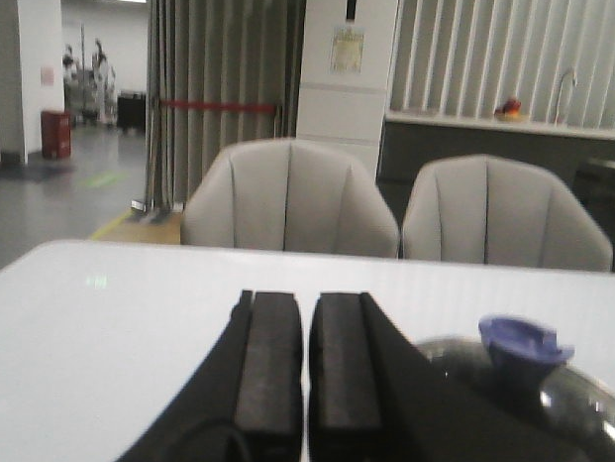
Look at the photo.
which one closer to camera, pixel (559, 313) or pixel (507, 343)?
Looks like pixel (507, 343).

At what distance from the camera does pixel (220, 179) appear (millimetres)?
1084 millimetres, roughly.

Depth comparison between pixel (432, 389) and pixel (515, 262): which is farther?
The farther one is pixel (515, 262).

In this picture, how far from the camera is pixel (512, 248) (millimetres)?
Looks like 1184 millimetres.

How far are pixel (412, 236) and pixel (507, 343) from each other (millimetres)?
Roughly 769 millimetres.

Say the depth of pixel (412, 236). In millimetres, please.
The camera is 1082 millimetres from pixel (412, 236).

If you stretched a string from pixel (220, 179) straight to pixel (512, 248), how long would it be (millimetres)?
715 millimetres

